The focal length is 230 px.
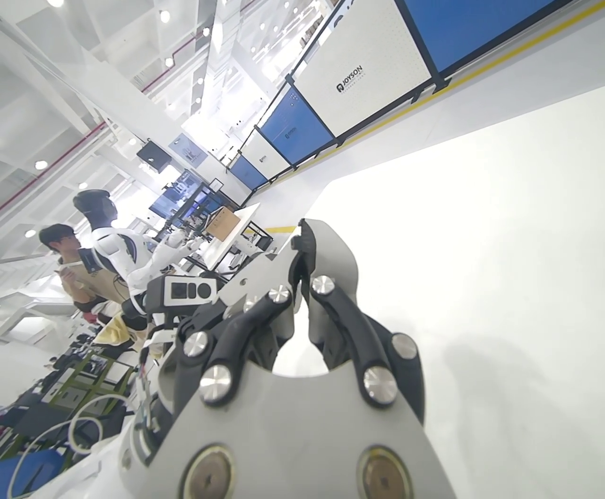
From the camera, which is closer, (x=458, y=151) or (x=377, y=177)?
(x=458, y=151)

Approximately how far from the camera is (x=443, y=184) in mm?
336

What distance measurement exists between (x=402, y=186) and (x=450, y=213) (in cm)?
13.1

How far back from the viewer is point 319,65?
90.78 inches

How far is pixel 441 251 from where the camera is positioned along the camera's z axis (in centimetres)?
26.9

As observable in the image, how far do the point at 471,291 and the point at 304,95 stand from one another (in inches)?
122.72

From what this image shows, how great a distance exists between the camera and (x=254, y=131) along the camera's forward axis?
3.793 m

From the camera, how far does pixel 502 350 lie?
17.6cm

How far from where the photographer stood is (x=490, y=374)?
0.172 meters

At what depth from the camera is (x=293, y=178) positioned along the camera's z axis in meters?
3.610

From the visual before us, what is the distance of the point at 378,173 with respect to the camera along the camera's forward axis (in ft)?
1.676

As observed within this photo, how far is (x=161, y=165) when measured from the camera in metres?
4.508

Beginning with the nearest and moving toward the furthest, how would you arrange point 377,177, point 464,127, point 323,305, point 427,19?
point 323,305 → point 377,177 → point 464,127 → point 427,19

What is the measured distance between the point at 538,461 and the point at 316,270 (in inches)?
7.52

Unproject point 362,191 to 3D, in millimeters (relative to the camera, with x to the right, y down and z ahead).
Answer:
(135, -116, 512)

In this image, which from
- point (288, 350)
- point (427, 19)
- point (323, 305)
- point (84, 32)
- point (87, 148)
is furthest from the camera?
point (87, 148)

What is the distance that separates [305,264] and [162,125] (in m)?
5.426

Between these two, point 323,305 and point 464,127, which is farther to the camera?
point 464,127

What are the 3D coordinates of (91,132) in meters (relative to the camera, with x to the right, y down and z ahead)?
(-4.269, -2.134, 4.132)

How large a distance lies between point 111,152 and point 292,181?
4.027 m

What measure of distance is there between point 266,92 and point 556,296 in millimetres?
5721

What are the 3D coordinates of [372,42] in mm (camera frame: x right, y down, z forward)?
(588, -1778, 1905)

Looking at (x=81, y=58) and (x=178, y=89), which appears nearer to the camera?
(x=81, y=58)
